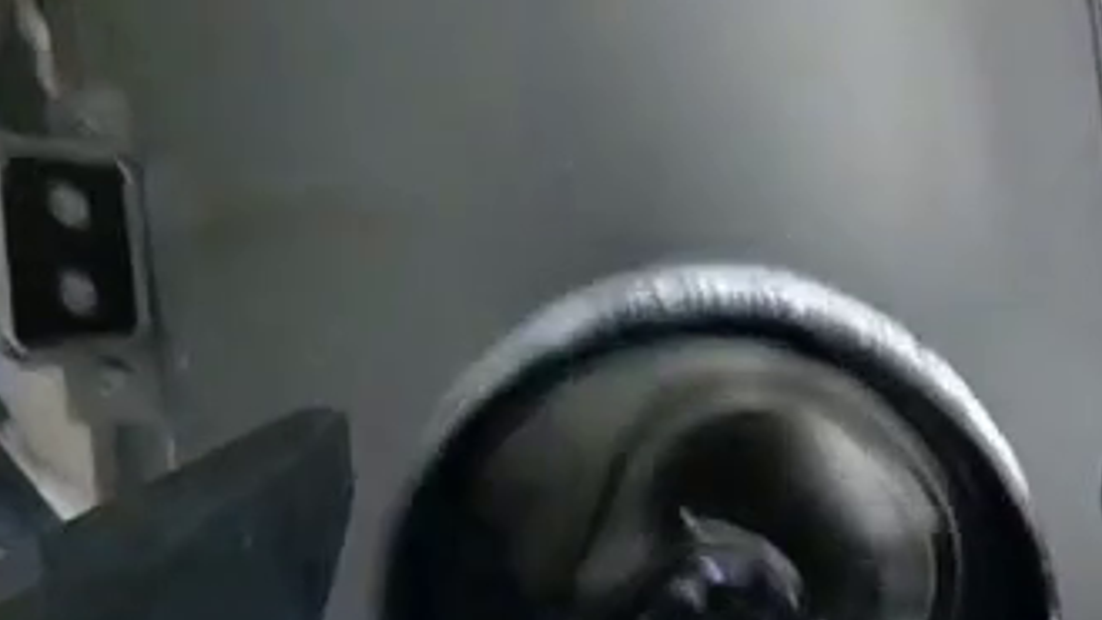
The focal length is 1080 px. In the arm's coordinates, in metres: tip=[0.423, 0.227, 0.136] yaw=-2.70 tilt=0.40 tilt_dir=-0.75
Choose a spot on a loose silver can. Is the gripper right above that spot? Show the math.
Loose silver can: pixel (708, 554)
Spot straight below the gripper: (737, 439)
Error right in the picture ≈ -0.001 m
Error up in the picture ≈ -0.006 m
Picture right, in the arm's axes = (cos(yaw), sin(yaw)) = (cos(-2.70), sin(-2.70)) = (-0.904, -0.427)
Picture up, in the arm's axes = (-sin(yaw), cos(yaw)) = (0.427, -0.904)
Move = error right × picture right + error up × picture up = -0.001 × (-0.904, -0.427) + (-0.006) × (0.427, -0.904) = (-0.002, 0.006) m
New position = tip + move = (0.423, 0.227) + (-0.002, 0.006) = (0.421, 0.233) m
Length of the move = √((-0.002)² + 0.006²) = 0.006 m
Lined up (within 0.02 m)? 0.006 < 0.02, so yes
